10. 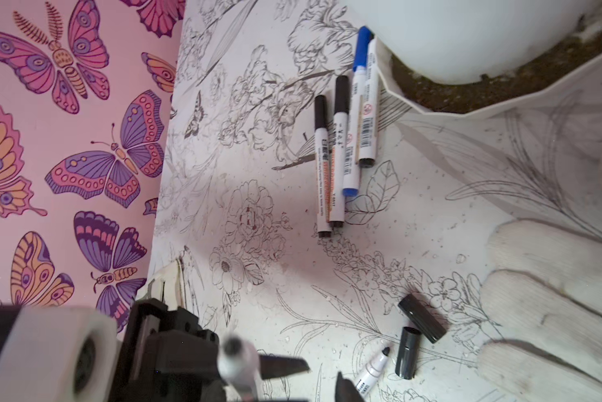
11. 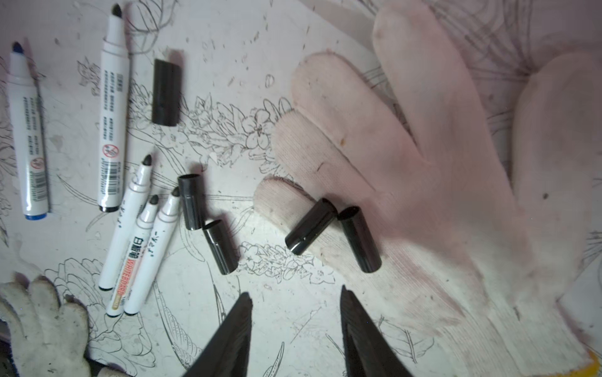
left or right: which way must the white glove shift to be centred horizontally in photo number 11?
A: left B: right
A
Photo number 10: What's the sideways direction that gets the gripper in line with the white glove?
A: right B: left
A
